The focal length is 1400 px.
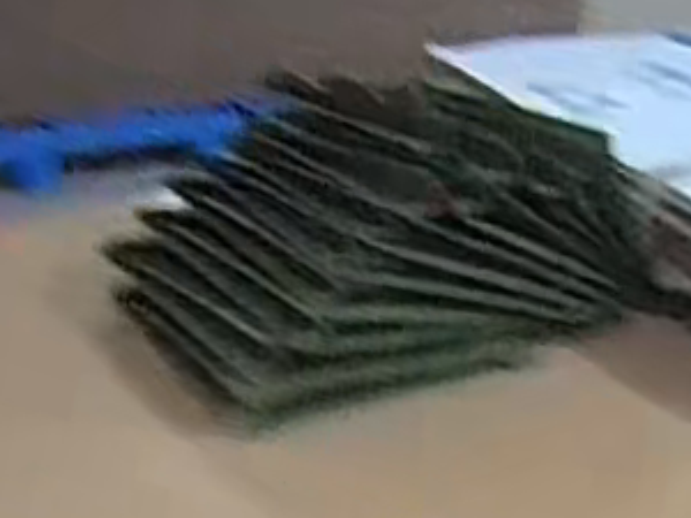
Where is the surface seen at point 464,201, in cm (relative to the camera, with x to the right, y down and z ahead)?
(9.2, -4.4, 108.8)

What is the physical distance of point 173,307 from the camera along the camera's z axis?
44.06 inches

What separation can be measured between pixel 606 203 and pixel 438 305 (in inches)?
7.35

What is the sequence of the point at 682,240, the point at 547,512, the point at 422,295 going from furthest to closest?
the point at 682,240 > the point at 422,295 > the point at 547,512

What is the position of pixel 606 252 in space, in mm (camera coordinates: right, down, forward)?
(220, -6, 1169)

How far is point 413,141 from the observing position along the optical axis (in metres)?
1.092

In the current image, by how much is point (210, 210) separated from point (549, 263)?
0.922 feet

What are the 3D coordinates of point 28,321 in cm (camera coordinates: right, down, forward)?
(-25.1, 5.0, 112.7)

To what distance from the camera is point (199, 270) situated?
1.121 m

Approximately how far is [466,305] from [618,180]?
18.0 cm

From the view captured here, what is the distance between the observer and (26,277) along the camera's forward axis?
1177 millimetres

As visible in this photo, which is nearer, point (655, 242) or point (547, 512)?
point (547, 512)

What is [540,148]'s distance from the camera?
113.0 cm

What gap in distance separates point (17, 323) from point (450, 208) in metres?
0.354

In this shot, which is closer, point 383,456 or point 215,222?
point 383,456

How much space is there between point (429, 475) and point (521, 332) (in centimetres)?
18.5

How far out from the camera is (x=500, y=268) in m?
1.114

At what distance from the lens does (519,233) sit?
112.3cm

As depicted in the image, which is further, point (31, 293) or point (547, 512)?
point (31, 293)

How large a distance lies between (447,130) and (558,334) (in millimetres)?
194

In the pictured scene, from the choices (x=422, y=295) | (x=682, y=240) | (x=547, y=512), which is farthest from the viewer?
(x=682, y=240)

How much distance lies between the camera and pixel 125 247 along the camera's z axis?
1174 millimetres

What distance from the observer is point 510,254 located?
111.7 centimetres
